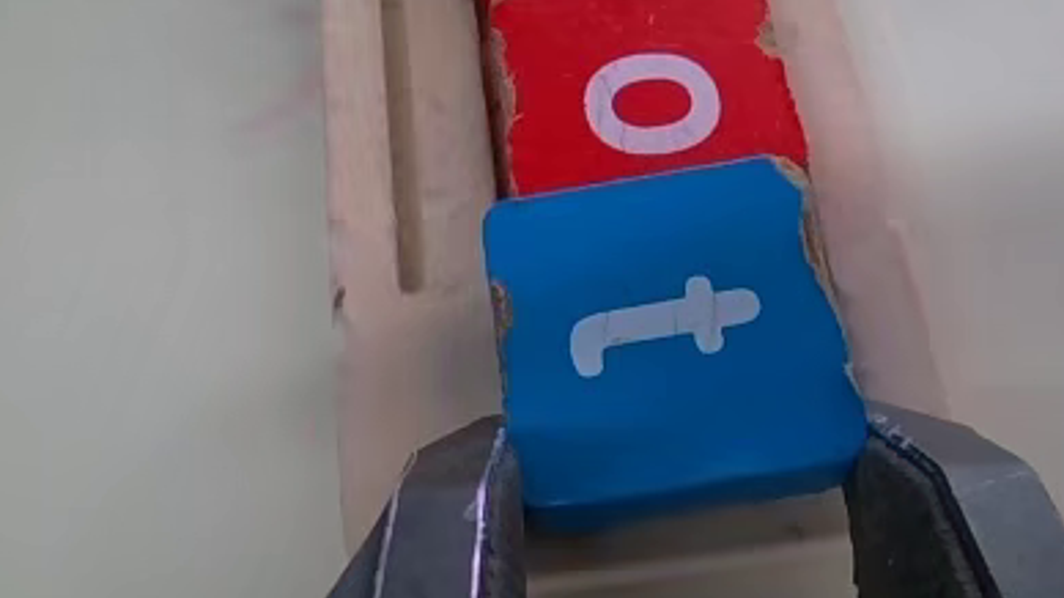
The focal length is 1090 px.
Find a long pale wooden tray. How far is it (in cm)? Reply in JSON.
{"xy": [409, 160], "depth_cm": 12.1}
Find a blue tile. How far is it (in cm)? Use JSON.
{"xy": [673, 352], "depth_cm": 9.6}
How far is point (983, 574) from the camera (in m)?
0.068
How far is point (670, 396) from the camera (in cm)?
9.4
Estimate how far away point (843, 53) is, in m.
0.125
